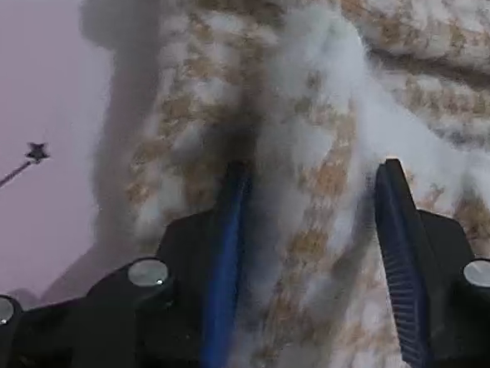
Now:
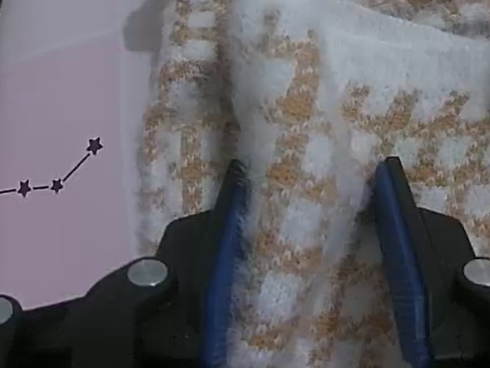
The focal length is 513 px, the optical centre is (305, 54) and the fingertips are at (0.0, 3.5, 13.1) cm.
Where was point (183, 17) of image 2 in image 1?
[202, 45]
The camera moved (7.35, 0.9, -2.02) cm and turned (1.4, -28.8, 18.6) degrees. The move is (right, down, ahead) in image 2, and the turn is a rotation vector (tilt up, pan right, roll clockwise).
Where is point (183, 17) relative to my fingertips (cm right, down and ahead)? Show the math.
Match in image 1: (202, 45)
Lens distortion: small
Corrected for the turn = (202, 45) rotated by (-1.4, 28.8, -18.6) degrees = (466, 49)
Disparity in x = 466 - 183 = 283 px
Pixels from centre = 466 - 305 = 161 px
Depth = (focal length * move right - pixels from centre * move ahead) / disparity = (513 * 7.35 - 161 * (-2.02)) / 283 = (3770.55 - (-325.22)) / 283 = 4095.77 / 283 = 14.5 cm
Right of the camera = (x - centre x) * depth / focal length = (183 - 305) * 14.5 / 513 = -3.4 cm
Down from the camera = (y - centre y) * depth / focal length = (17 - 54) * 14.5 / 513 = -1.0 cm
Offset = (right, down, depth) - fingertips = (-3.4, -1.0, 14.5) - (0.0, 3.5, 13.1) = (-3.4, -4.5, 1.4) cm
If I closed now, would that point be between the fingertips? no
